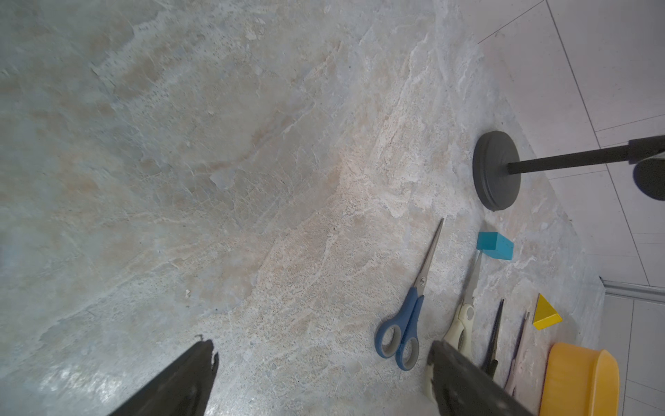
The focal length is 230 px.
Q1. need distance the spot at pixel x=210, y=278 to the spot at pixel x=594, y=70
Report lengths in metres. A rough figure will do. Use a full sentence.
A1. The straight-line distance between the spot at pixel x=210, y=278 and the spot at pixel x=594, y=70 is 0.54m.

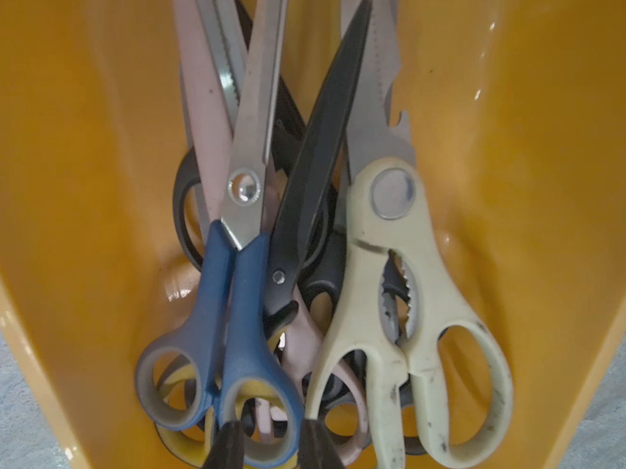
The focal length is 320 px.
Q2. need distance the spot at pixel x=543, y=129 to the spot at pixel x=120, y=139
Report lengths in metres. A rough figure will do. Use a full sentence.
A2. The straight-line distance between the spot at pixel x=543, y=129 and the spot at pixel x=120, y=139 is 0.15m.

